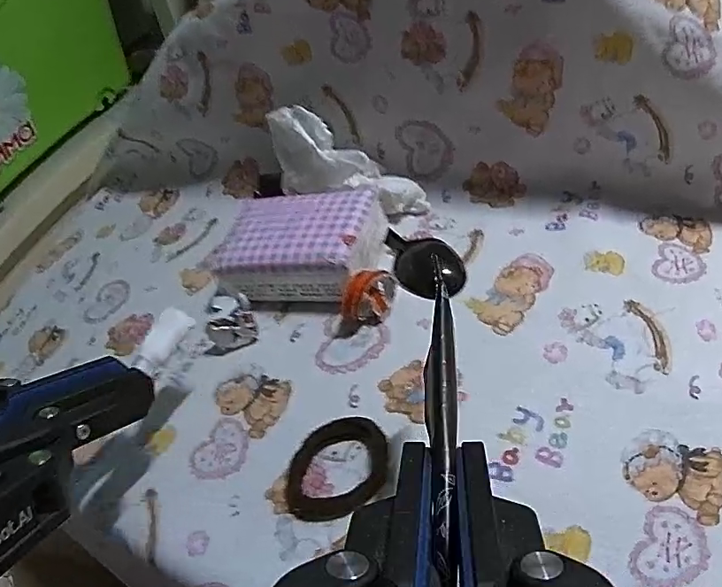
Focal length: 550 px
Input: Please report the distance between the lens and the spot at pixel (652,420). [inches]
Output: 6.6
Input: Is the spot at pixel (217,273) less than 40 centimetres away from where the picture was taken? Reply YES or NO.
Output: YES
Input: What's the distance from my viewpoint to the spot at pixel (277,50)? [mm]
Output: 287
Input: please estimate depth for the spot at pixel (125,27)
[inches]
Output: 22.5
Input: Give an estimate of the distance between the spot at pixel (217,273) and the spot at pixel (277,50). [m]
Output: 0.132
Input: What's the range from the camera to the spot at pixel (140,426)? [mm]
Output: 230
